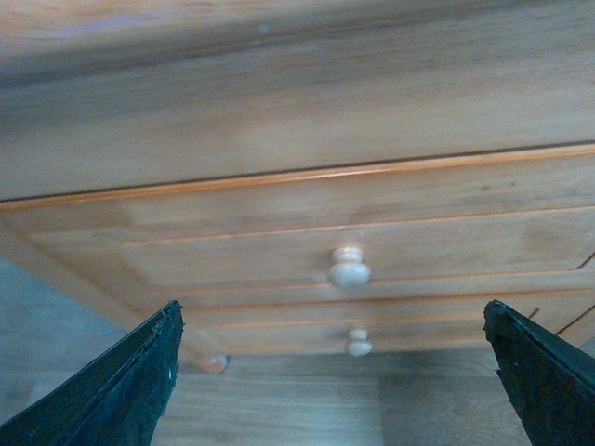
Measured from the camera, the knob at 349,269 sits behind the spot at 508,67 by 8.7 cm.
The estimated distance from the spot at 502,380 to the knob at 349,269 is 11.5 cm.
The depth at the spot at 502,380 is 9.3 cm.
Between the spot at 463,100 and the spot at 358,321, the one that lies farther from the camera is the spot at 358,321.
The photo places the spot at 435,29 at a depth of 10.7 cm.
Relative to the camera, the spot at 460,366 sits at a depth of 48.2 cm.
